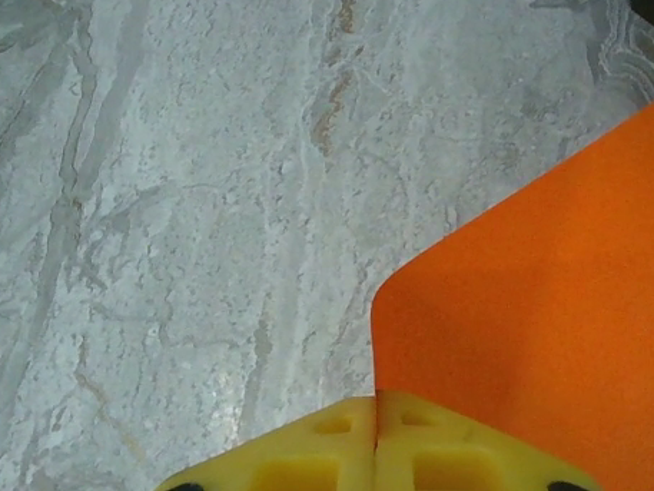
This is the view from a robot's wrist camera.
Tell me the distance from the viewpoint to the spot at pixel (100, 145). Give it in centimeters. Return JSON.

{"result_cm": 22.1}

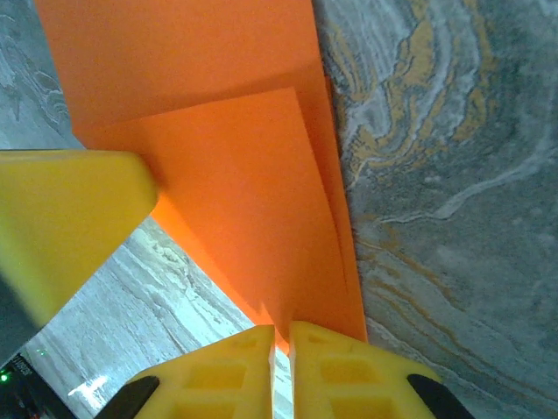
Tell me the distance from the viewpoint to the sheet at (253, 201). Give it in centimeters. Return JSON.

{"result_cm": 8.0}

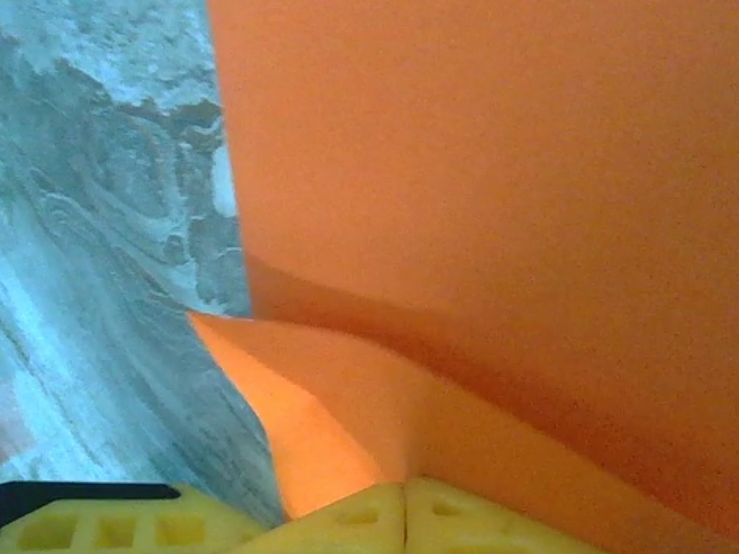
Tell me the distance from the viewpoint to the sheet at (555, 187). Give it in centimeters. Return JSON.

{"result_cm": 6.5}

